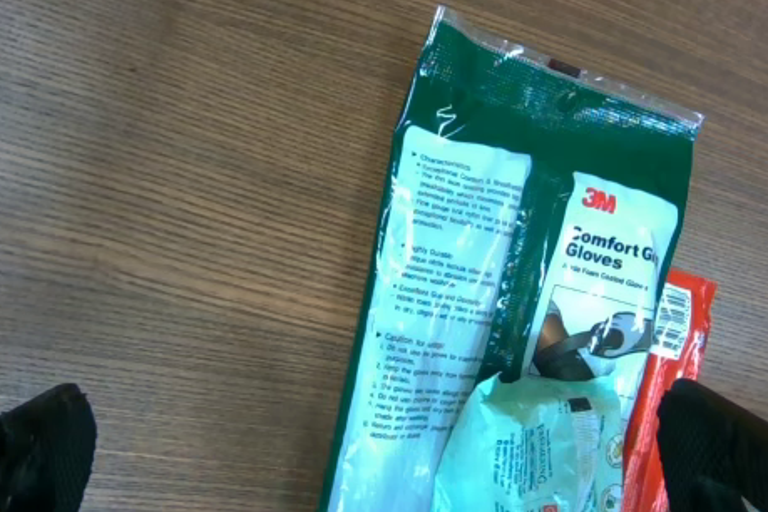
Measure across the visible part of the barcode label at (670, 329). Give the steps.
True size ≈ 3.1 cm
Edge pixels: (665, 357), (680, 288)
Apparent size = sqrt((680 - 665)^2 + (357 - 288)^2) = 71 px
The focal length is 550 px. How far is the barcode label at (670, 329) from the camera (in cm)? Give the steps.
Distance = focal length * true size / apparent size = 550 * 3.1 / 71 = 24.0 cm
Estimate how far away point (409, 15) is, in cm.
21.2
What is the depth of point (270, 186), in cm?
19.9
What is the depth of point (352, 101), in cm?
20.7
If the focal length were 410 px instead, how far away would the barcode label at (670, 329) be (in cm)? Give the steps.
Distance = focal length * true size / apparent size = 410 * 3.1 / 71 = 17.9 cm
